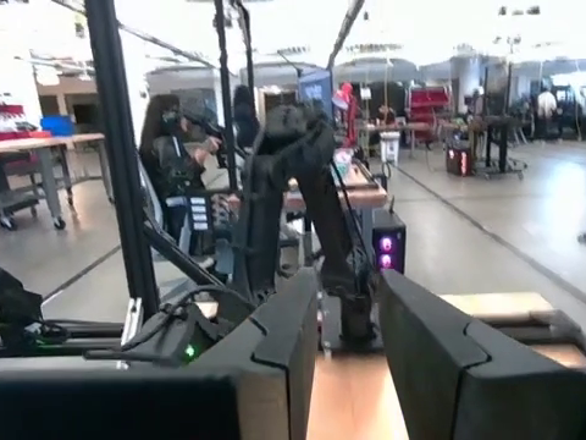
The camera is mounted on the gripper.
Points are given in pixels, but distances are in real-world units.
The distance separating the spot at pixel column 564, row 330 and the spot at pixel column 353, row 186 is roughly 1.406 meters.
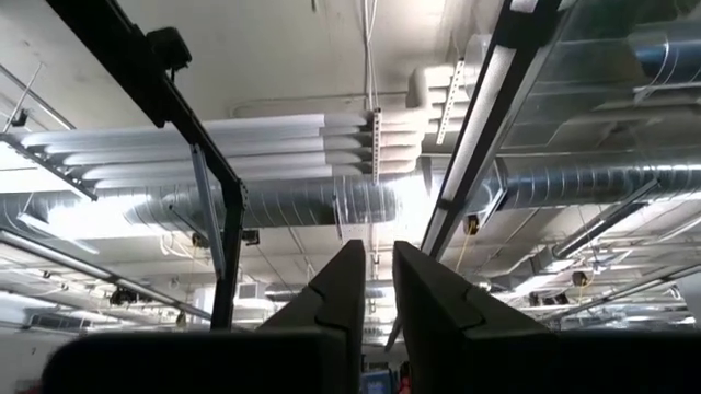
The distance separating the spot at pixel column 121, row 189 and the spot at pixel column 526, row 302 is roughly 5.882 meters.
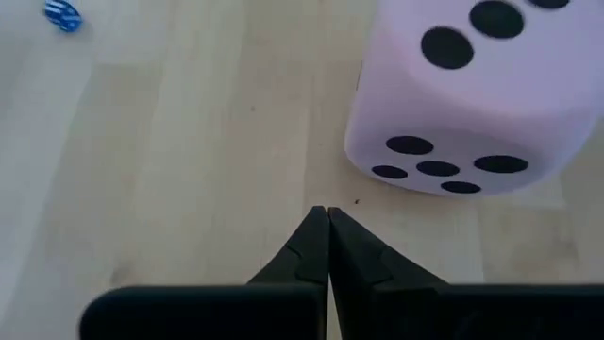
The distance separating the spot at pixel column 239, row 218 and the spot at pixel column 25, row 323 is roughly 0.113 meters.
